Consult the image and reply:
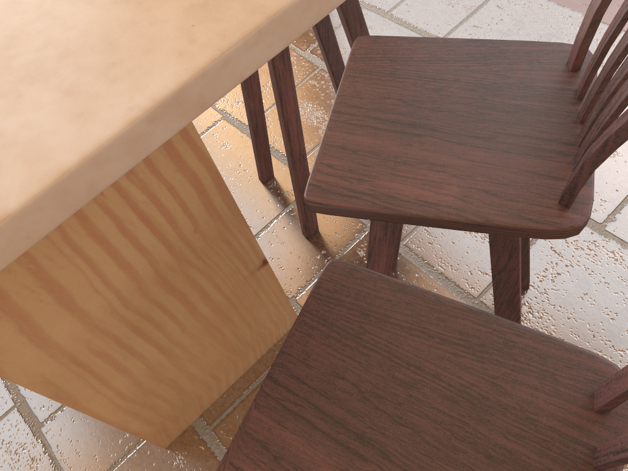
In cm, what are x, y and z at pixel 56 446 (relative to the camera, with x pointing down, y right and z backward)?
(63, -77, -163)

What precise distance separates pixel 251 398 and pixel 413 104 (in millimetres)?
1031

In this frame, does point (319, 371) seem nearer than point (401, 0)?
Yes

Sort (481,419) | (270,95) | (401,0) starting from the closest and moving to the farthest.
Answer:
(481,419)
(270,95)
(401,0)

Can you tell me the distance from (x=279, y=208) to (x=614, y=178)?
111 centimetres

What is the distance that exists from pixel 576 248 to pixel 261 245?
998 millimetres

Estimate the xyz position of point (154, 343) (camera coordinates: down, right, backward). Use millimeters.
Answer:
(244, -362, -1234)

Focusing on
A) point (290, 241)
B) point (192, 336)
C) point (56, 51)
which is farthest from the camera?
point (290, 241)

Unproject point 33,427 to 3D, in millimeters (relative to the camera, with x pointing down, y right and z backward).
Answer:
(592, -864, -1675)

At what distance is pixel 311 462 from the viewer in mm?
661

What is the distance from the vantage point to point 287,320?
1636 mm

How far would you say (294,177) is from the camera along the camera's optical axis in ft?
5.30

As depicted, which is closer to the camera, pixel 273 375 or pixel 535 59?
pixel 273 375

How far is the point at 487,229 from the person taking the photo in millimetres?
794

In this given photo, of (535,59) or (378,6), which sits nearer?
(535,59)

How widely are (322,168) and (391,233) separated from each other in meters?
0.22

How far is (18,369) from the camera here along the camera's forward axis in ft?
3.25

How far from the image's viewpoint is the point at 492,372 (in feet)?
2.22

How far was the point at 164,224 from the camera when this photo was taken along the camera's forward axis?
1.04 metres

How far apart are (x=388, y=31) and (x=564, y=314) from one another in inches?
54.3

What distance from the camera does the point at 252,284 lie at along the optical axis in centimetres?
138

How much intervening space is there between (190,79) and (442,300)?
452 millimetres

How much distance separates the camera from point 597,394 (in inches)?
24.8
